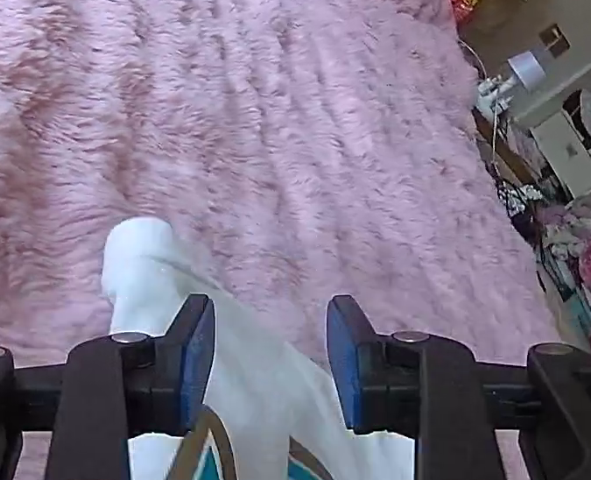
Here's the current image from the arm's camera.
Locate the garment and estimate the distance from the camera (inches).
(249, 385), 10 inches

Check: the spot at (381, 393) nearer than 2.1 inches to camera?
no

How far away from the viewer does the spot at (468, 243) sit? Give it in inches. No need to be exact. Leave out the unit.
32

